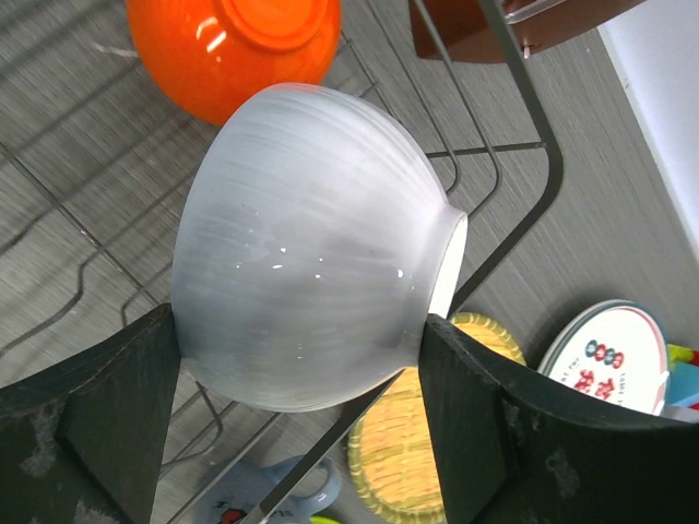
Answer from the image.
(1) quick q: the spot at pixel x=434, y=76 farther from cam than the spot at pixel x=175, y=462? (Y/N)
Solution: Y
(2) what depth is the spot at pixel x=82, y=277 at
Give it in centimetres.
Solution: 25.4 cm
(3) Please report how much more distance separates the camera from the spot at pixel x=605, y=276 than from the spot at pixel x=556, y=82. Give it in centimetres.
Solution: 7.7 cm
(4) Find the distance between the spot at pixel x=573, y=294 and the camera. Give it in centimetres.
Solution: 47.2 cm
